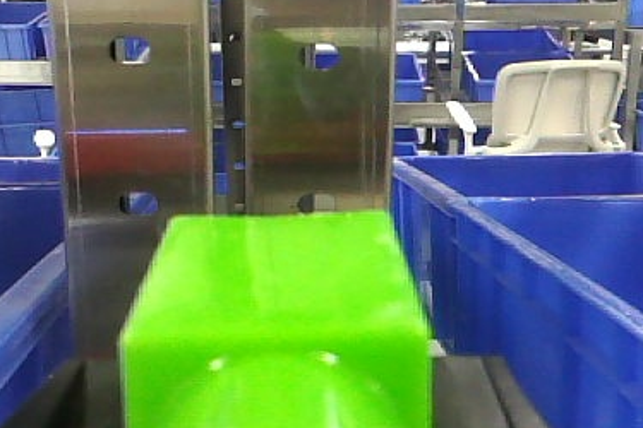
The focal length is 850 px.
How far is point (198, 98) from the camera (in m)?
0.252
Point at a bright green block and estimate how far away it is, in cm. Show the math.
Pixel: (275, 348)
Endpoints: (126, 416), (431, 416)
Apparent span = 431 - 126 = 305 px
True span ≈ 3.1 cm
Distance = focal length × true span / apparent span = 850 × 3.1 / 305 = 8.6 cm
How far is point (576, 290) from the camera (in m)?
0.353
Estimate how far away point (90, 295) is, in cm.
26.6
